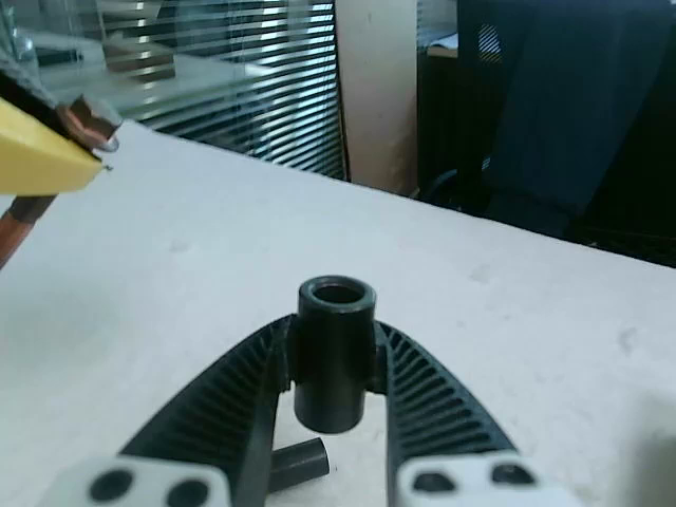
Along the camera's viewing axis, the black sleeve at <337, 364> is 11.8 cm out.
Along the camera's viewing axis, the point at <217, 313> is 34.3 cm out.
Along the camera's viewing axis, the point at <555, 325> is 33.6 cm out.
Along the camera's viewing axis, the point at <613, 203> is 53.6 cm out.
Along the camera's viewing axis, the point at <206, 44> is 90.5 cm out.
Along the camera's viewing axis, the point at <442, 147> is 156.5 cm out.
